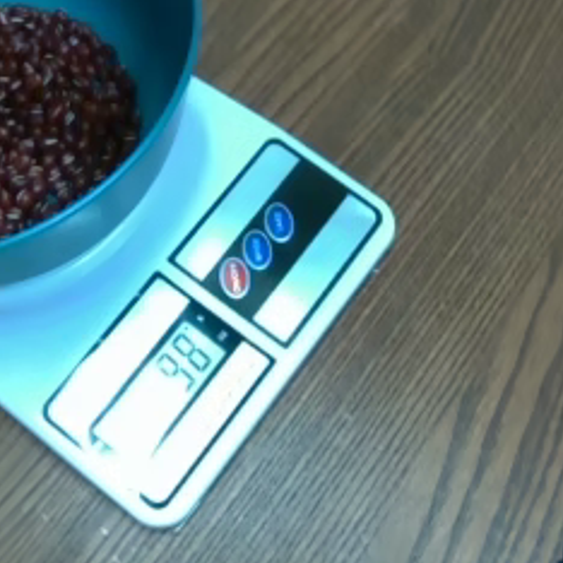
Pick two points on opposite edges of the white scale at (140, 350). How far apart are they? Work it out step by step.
Real span: about 14.9 cm
Edge pixels: (9, 411), (253, 116)
Span in the image = sqrt((253 - 9)^2 + (411 - 116)^2) = 383 px
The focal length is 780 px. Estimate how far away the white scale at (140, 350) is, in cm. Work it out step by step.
Depth = focal length * real span / span in the image = 780 * 14.9 / 383 = 30.3 cm
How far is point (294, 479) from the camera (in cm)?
28.3
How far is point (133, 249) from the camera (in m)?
0.30
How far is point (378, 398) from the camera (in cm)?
29.3
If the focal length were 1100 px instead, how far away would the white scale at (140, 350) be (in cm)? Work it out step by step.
Depth = focal length * real span / span in the image = 1100 * 14.9 / 383 = 42.8 cm
